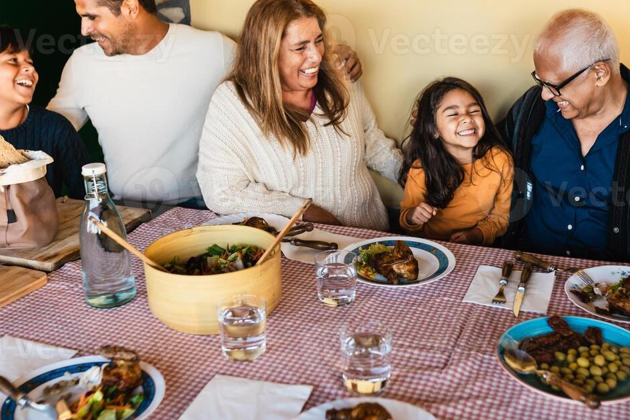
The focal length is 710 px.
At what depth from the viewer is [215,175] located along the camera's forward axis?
8.71 ft

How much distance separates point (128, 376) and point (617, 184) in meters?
1.82

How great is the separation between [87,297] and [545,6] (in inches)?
78.3

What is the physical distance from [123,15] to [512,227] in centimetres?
180

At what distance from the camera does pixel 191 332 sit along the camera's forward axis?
1.58 meters

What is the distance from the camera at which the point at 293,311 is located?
1.68 metres

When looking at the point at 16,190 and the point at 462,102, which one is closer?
the point at 16,190

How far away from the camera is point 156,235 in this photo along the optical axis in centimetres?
216

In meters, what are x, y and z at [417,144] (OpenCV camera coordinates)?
(0.40, -0.25, 2.74)

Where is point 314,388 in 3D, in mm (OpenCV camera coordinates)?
(0, 341, 1363)

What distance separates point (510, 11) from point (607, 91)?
0.57m

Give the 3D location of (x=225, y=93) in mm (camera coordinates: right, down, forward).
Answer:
(-331, -436, 2707)

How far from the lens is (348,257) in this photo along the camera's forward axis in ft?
6.32

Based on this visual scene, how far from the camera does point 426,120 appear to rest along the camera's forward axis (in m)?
2.70

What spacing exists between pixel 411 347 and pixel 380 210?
152cm

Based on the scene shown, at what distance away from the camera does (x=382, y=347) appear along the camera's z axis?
1.39 meters

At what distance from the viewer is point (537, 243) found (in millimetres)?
2641

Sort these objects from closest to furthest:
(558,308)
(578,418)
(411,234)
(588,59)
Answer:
(578,418)
(558,308)
(588,59)
(411,234)

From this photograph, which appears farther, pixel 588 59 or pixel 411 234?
pixel 411 234

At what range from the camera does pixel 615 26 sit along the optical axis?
8.61ft

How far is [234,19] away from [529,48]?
4.33 ft

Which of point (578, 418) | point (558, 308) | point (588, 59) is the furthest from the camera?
point (588, 59)

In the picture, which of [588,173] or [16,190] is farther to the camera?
[588,173]
